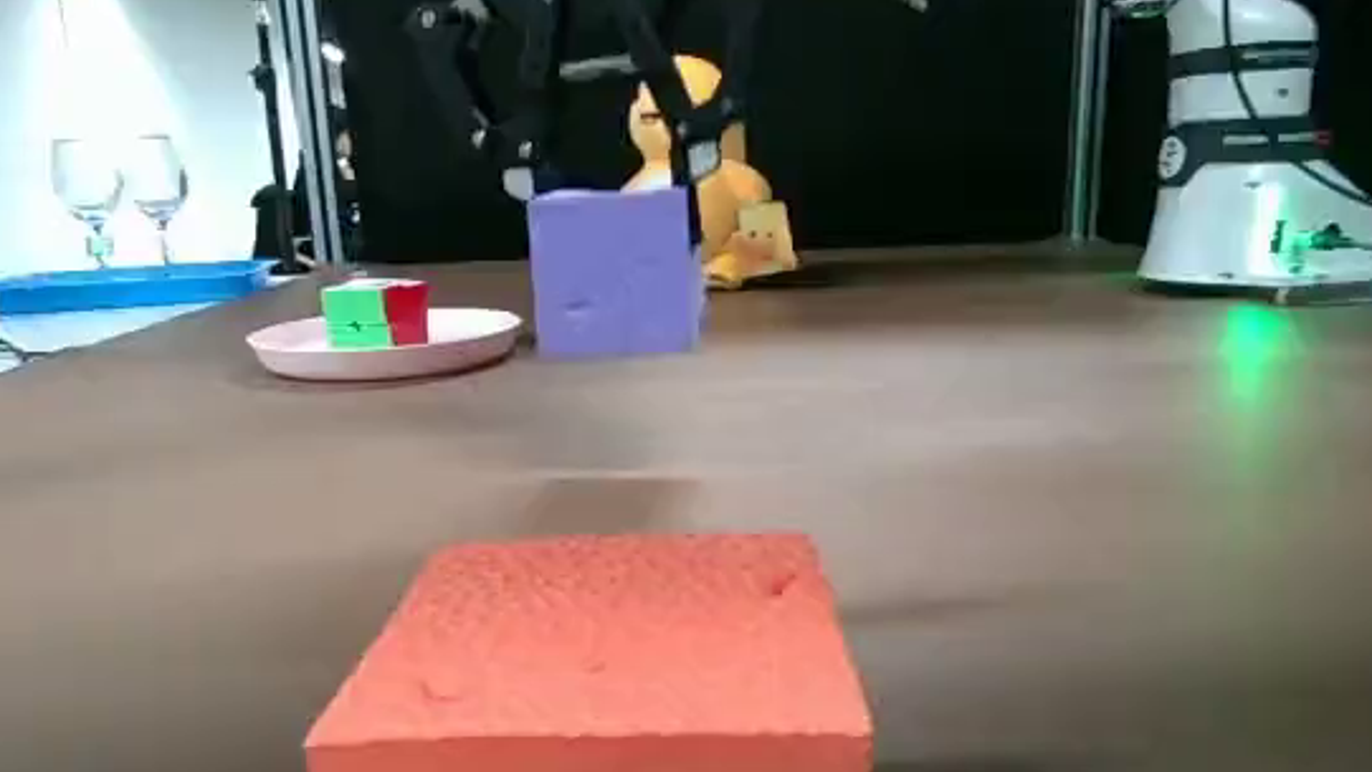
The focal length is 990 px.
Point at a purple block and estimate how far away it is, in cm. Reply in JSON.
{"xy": [616, 261], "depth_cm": 64.4}
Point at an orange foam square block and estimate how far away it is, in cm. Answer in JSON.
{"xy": [593, 760], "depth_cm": 10.3}
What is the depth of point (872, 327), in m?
0.75
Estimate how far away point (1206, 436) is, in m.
0.43
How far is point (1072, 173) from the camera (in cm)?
152.3
